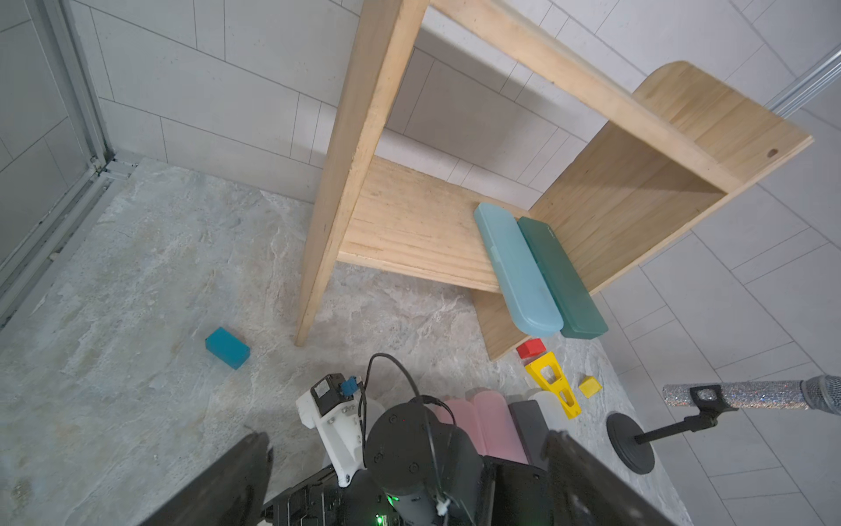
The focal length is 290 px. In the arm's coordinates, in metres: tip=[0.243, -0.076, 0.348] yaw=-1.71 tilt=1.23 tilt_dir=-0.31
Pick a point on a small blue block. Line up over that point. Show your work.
Small blue block: at (232, 351)
Spot straight below the gripper: (298, 508)
Offset right in the picture ≈ -0.105 m
Offset up in the picture ≈ 0.159 m
Picture right, in the arm's axes = (cos(yaw), sin(yaw)) = (cos(-1.71), sin(-1.71)) = (-0.139, -0.990)
Picture up, in the arm's axes = (-sin(yaw), cos(yaw)) = (0.990, -0.139)
Move = offset right × picture right + offset up × picture up = -0.105 × (-0.139, -0.990) + 0.159 × (0.990, -0.139) = (0.172, 0.082) m
Goal = tip + move = (0.243, -0.076) + (0.172, 0.082) = (0.415, 0.006) m
Length of the move = √(0.172² + 0.082²) = 0.191 m
Lined up to begin with (within 0.02 m)? 0.191 ≥ 0.02, so no
